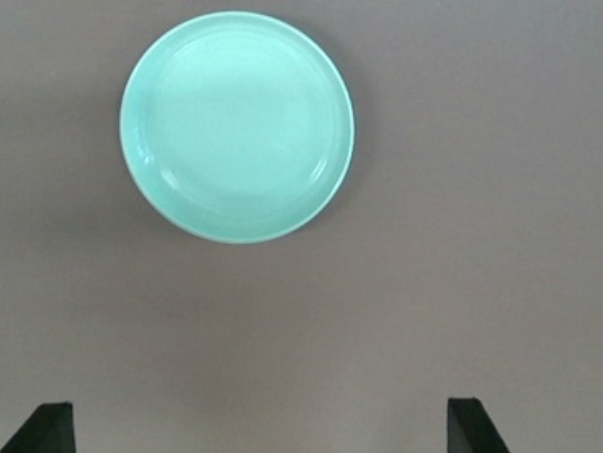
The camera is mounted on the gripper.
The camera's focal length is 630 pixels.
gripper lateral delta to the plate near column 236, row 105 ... Left 4.3 cm.
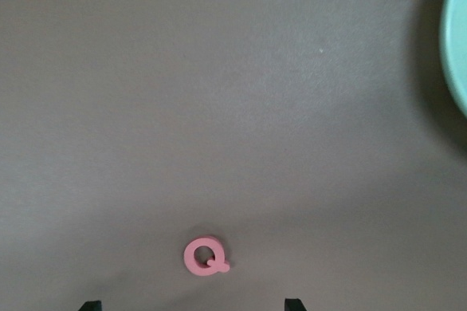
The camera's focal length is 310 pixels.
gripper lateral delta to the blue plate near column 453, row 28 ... Right 18.3 cm.
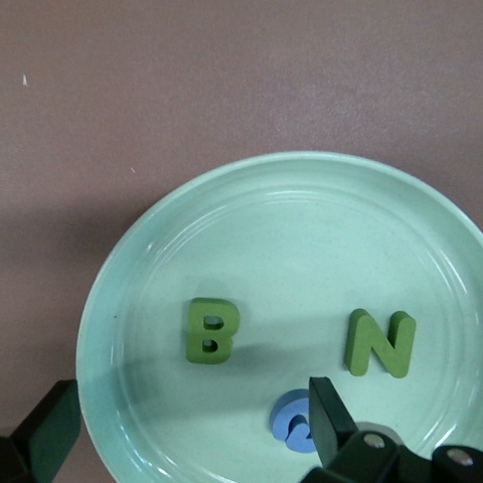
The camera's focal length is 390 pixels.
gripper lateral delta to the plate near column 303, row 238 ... Right 5.1 cm.
